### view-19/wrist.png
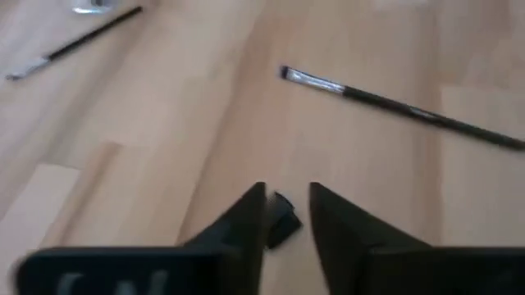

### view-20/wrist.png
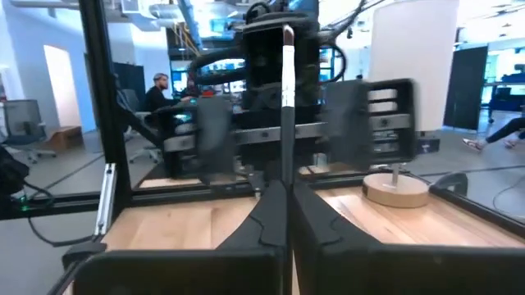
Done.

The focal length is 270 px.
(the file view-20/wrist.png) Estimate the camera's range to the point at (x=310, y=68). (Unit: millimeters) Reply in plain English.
Roughly 201 mm from the viewpoint.
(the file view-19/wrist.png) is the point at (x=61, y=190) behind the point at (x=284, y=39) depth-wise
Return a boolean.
false
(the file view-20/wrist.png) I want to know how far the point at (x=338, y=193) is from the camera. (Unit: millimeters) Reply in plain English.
654 mm or so.
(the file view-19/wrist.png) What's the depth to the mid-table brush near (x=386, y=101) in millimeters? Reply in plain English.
179 mm, roughly.
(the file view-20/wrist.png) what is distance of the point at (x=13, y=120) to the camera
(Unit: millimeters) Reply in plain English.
Somewhere near 3516 mm.
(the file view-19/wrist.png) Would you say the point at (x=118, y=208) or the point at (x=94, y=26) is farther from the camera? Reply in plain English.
The point at (x=94, y=26), I'd say.
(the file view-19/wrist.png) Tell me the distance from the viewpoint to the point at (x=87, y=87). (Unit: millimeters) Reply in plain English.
About 235 mm from the camera.
